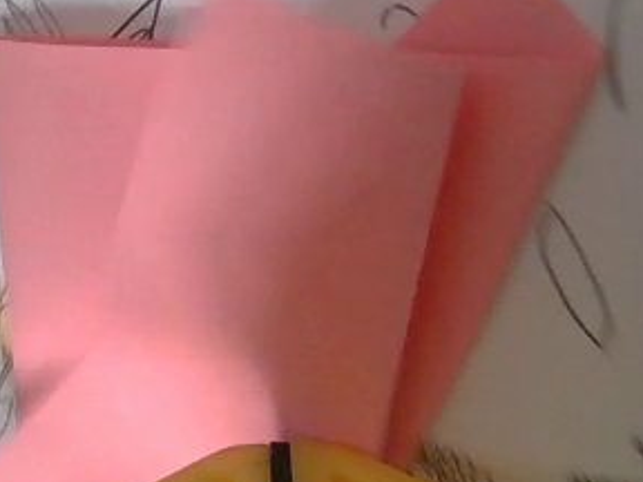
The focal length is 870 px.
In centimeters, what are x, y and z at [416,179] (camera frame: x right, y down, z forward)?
(0.9, -0.6, 8.3)

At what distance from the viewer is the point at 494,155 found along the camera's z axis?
79mm

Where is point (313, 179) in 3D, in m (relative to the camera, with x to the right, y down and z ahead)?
(-0.001, -0.006, 0.088)

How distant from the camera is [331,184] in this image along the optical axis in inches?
3.45

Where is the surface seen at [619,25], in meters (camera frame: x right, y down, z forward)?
(0.024, -0.018, 0.071)

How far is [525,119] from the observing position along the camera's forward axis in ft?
0.253

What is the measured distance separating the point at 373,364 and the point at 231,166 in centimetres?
2.6

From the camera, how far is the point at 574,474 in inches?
3.38

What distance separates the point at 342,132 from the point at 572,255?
24mm

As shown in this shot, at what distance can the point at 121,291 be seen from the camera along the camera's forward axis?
0.362ft

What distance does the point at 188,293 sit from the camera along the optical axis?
10.2cm

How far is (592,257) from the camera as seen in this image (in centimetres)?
7.8

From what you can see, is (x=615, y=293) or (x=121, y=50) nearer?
(x=615, y=293)

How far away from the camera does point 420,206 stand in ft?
0.275

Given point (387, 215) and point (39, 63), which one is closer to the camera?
point (387, 215)

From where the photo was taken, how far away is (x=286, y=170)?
0.090 metres

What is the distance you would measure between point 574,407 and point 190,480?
36 mm

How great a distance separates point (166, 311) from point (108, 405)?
0.022 m

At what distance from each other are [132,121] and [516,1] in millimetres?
48

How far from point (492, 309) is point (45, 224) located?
63 mm
